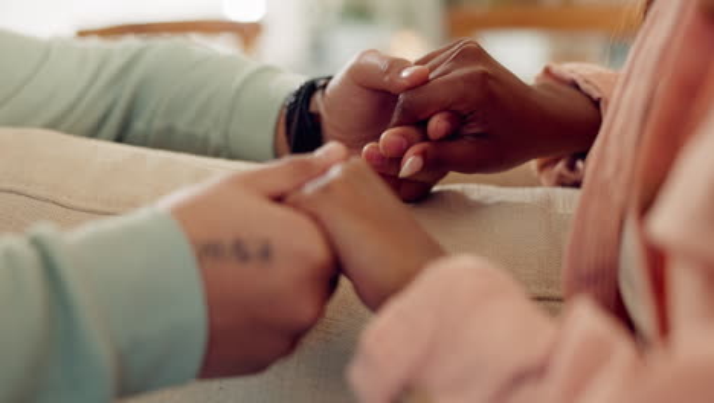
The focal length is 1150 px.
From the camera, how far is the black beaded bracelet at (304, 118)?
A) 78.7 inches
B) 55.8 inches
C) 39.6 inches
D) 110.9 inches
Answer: C
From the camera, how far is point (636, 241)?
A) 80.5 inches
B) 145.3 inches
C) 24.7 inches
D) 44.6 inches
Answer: C
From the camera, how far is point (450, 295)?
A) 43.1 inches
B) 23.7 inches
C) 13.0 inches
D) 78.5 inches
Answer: B
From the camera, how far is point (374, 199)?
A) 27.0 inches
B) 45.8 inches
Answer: A
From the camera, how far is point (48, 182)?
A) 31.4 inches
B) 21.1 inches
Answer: A
